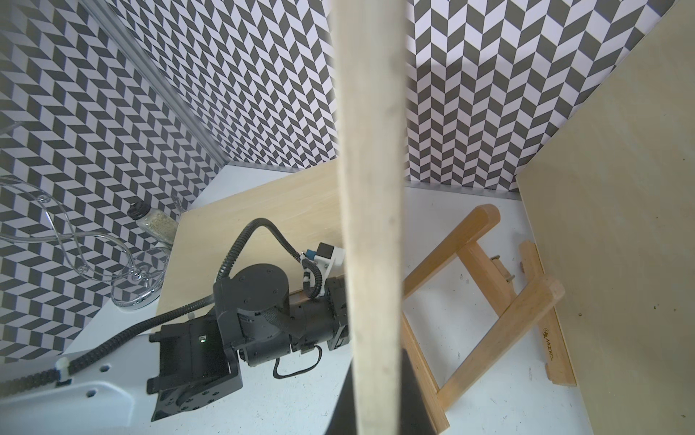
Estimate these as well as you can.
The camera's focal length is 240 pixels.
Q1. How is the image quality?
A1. The scene is brightly lit and mostly clear, but the strip nearest the camera is blurry.

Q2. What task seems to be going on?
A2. Robot arms seem to be handling pieces of a wooden frame.

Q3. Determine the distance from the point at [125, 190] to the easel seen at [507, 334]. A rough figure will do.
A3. ~851 millimeters

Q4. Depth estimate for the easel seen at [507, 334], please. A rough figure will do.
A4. ~205 millimeters

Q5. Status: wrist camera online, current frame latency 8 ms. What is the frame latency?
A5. 8 ms

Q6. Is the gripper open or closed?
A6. The gripper at the bottom edge appears closed around a pale wooden strip.

